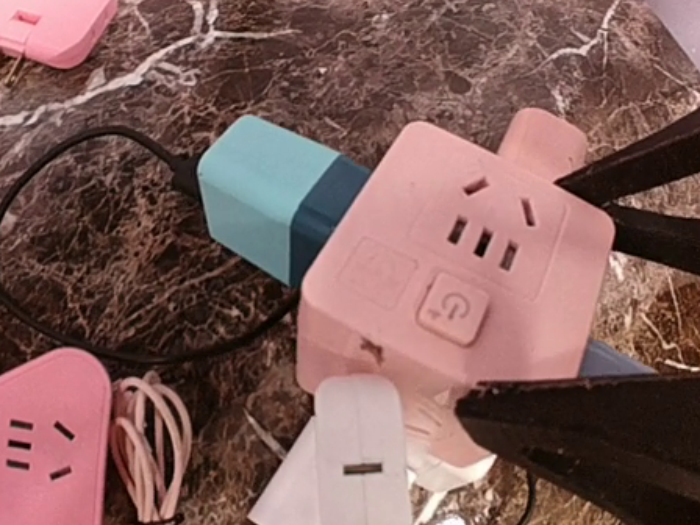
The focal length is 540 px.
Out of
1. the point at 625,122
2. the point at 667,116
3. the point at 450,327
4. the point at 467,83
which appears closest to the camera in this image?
the point at 450,327

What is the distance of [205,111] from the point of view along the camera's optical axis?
0.229 meters

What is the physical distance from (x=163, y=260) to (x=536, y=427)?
162 millimetres

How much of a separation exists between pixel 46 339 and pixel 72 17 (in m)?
0.140

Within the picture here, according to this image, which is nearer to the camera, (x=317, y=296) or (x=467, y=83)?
(x=317, y=296)

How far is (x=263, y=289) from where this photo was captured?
215 mm

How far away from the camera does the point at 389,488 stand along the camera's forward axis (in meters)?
0.088

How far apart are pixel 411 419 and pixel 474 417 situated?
0.070 ft

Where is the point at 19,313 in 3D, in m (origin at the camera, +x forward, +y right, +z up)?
(0.166, -0.118, -0.017)

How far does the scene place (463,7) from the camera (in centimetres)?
30.9

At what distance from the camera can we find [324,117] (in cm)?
24.9

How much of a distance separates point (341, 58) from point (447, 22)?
0.083 m

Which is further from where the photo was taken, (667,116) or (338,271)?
(667,116)

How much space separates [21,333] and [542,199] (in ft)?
0.604

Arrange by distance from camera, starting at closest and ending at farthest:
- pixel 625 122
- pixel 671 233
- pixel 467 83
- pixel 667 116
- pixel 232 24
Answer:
pixel 671 233, pixel 232 24, pixel 467 83, pixel 625 122, pixel 667 116

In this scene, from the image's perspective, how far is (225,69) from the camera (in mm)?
238

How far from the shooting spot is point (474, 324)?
0.330ft

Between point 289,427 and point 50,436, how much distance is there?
9.2cm

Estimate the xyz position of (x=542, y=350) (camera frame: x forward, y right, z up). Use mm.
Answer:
(101, 38, -17)

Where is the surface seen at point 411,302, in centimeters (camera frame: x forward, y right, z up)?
(10.4, 1.2, -0.8)

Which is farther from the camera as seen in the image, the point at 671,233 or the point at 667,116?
the point at 667,116

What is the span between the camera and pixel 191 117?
0.226 m

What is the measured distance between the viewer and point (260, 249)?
14.8 centimetres
